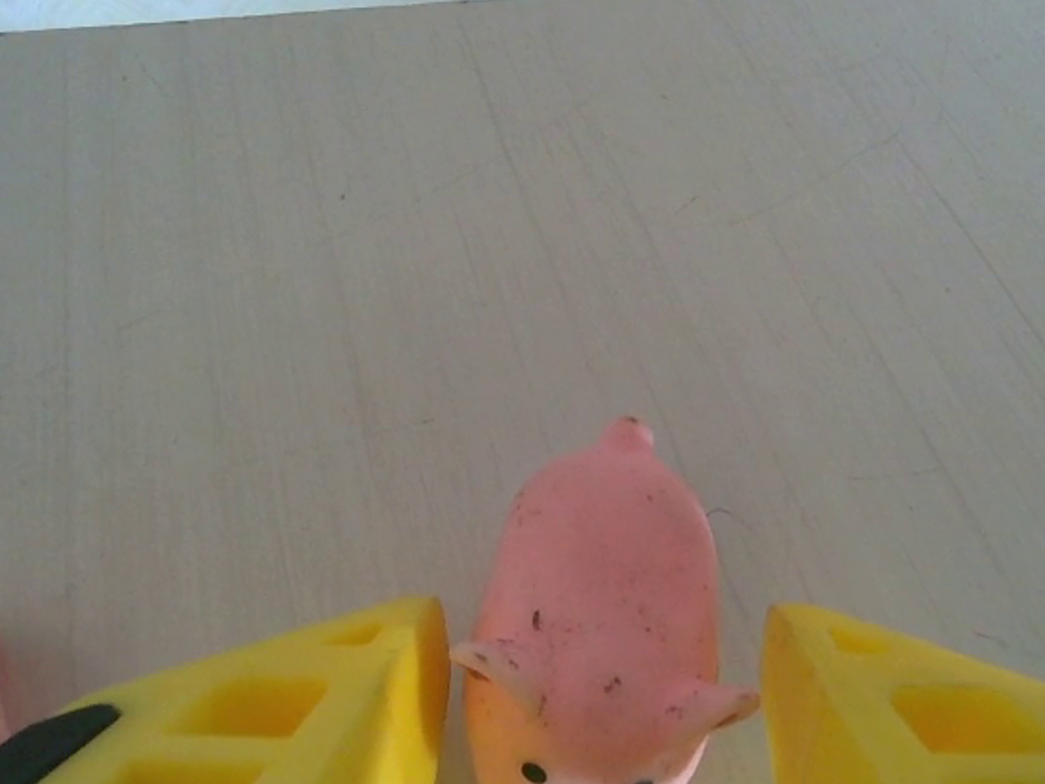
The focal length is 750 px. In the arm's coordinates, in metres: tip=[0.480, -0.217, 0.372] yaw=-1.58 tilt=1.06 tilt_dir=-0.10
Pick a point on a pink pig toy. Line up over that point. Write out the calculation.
Pink pig toy: at (592, 668)
Where the gripper would land: (608, 640)
Gap right in the picture ≈ -0.005 m
Gap up in the picture ≈ -0.007 m
Picture right, in the arm's axes = (cos(yaw), sin(yaw)) = (cos(-1.58), sin(-1.58)) = (-0.009, -1.000)
Picture up, in the arm's axes = (-sin(yaw), cos(yaw)) = (1.000, -0.009)
Move = gap right × picture right + gap up × picture up = -0.005 × (-0.009, -1.000) + (-0.007) × (1.000, -0.009) = (-0.007, 0.005) m
Goal = tip + move = (0.480, -0.217) + (-0.007, 0.005) = (0.473, -0.212) m
Distance to move = √((-0.007)² + 0.005²) = 0.009 m
Lined up to begin with (within 0.02 m)? 0.009 < 0.02, so yes
